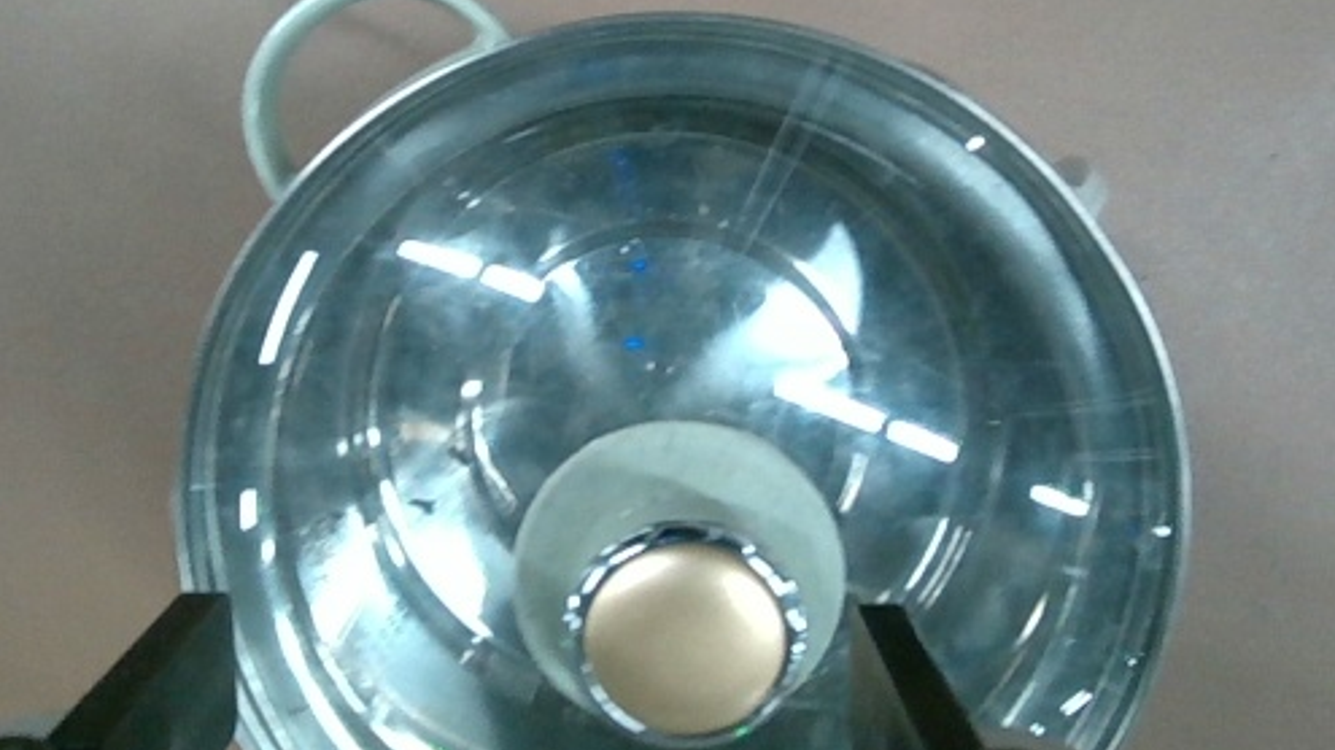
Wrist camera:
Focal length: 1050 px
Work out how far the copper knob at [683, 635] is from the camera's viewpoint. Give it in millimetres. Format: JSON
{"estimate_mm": 190}
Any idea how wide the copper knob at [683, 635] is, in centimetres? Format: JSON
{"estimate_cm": 3.7}
